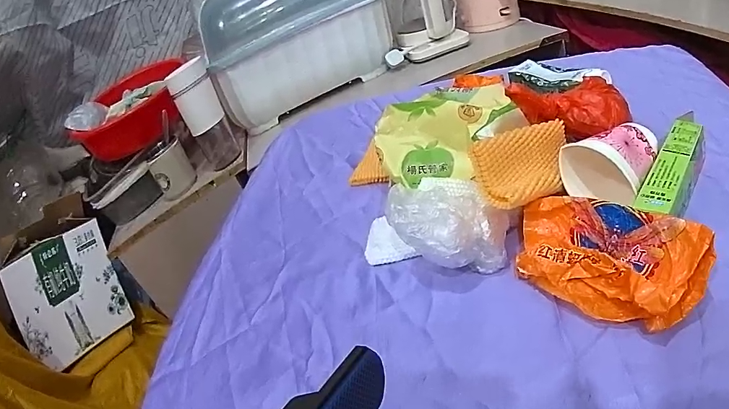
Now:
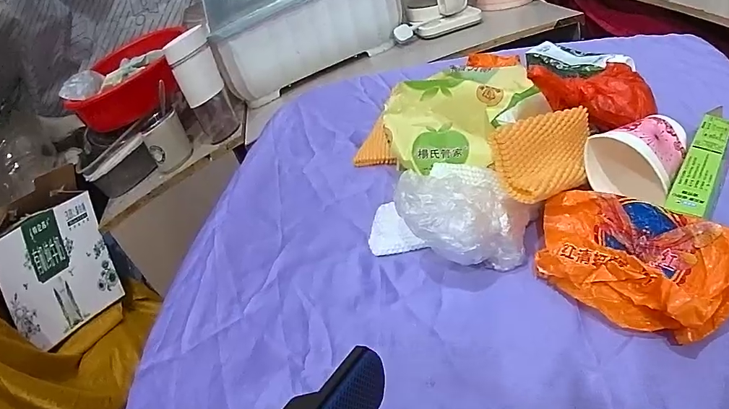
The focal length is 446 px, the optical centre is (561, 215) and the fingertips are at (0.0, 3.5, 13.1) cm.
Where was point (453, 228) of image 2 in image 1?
[438, 234]
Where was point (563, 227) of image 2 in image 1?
[541, 231]
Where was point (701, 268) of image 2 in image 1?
[667, 261]
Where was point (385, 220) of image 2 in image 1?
[379, 232]
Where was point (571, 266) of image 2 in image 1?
[548, 265]
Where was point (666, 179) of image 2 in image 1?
[635, 182]
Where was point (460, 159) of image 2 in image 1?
[446, 173]
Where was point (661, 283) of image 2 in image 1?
[630, 276]
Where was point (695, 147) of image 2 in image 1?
[664, 150]
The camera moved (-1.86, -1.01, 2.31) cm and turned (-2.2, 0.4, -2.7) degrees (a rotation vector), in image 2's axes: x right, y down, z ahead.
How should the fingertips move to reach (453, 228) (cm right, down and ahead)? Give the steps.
Same point in image 1: (438, 234)
Lens distortion: small
Corrected for the turn = (438, 234) rotated by (2.2, -0.4, 2.7) degrees = (434, 211)
Parallax in x = 434 - 453 = -19 px
Pixels from centre = 434 - 561 = -127 px
Depth = (focal length × move right - pixels from centre × move ahead) / parallax = (446 × (-1.86) - (-127) × 2.31) / (-19) = (-829.56 - (-293.37)) / (-19) = -536.19 / (-19) = 28.2 cm
Right of the camera ≈ -7.0 cm
Down from the camera ≈ 0.9 cm
From the fingertips = (right, down, depth) - fingertips = (-7.0, 0.9, 28.2) - (0.0, 3.5, 13.1) = (-7.0, -2.6, 15.1) cm
Is that point where the fingertips would close? no
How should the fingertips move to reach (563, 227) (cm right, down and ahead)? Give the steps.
Same point in image 1: (541, 231)
Lens distortion: small
Corrected for the turn = (541, 231) rotated by (2.2, -0.4, 2.7) degrees = (538, 213)
Parallax in x = 538 - 563 = -25 px
Pixels from centre = 538 - 561 = -23 px
Depth = (focal length × move right - pixels from centre × move ahead) / parallax = (446 × (-1.86) - (-23) × 2.31) / (-25) = (-829.56 - (-53.13)) / (-25) = -776.43 / (-25) = 31.1 cm
Right of the camera = (x - centre x) × depth / focal length = (563 - 561) × 31.1 / 446 = 0.1 cm
Down from the camera = (y - centre y) × depth / focal length = (227 - 215) × 31.1 / 446 = 0.8 cm
From the fingertips = (right, down, depth) - fingertips = (0.1, 0.8, 31.1) - (0.0, 3.5, 13.1) = (0.1, -2.7, 18.0) cm
Is that point where the fingertips would close? no
